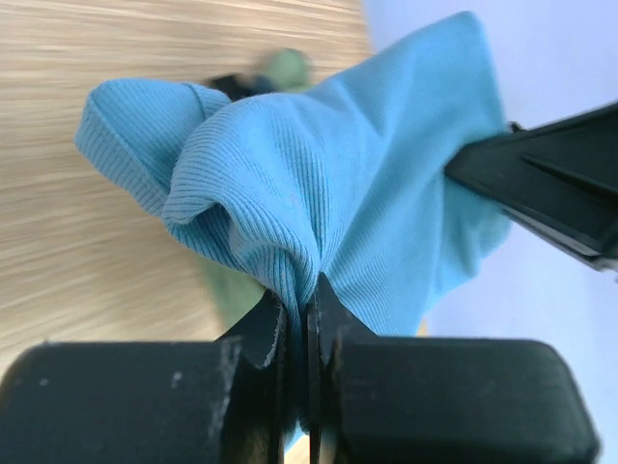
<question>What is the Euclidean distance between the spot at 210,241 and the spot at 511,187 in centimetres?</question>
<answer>about 13.5 centimetres</answer>
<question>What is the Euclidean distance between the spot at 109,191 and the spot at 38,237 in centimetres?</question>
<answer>about 5.2 centimetres</answer>
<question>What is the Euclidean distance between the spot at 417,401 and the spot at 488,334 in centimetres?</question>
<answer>about 56.3 centimetres</answer>
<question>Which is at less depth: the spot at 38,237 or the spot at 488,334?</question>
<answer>the spot at 38,237</answer>
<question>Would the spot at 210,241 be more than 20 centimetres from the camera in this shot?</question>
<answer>no</answer>
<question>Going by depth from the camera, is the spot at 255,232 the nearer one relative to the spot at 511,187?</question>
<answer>yes</answer>
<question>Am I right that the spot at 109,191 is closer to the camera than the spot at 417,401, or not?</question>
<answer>no</answer>
